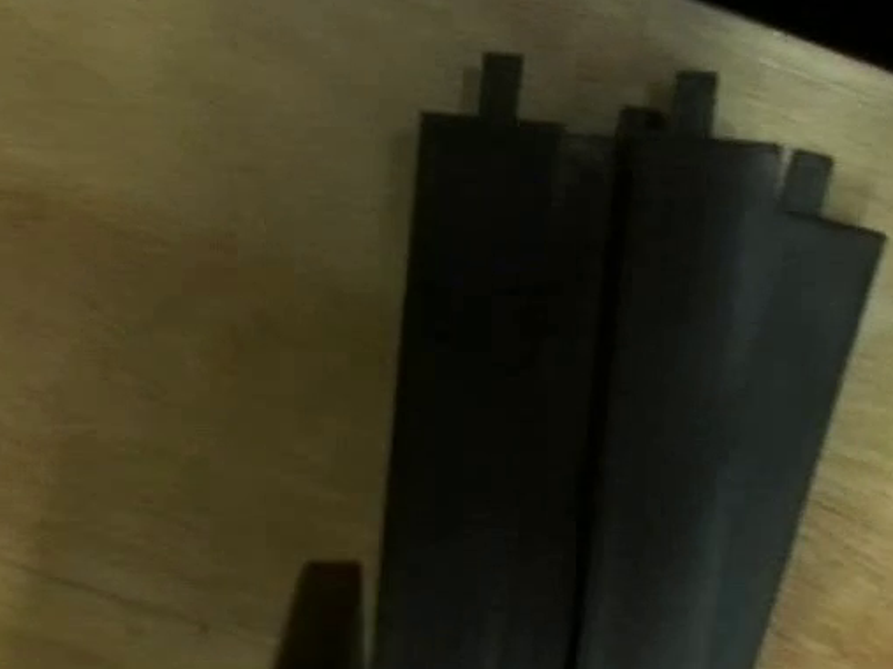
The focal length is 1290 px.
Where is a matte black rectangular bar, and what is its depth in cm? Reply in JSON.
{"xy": [513, 178], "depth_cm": 23.9}
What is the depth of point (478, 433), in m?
0.247
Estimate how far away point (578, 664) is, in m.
0.252
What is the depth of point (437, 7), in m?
0.247
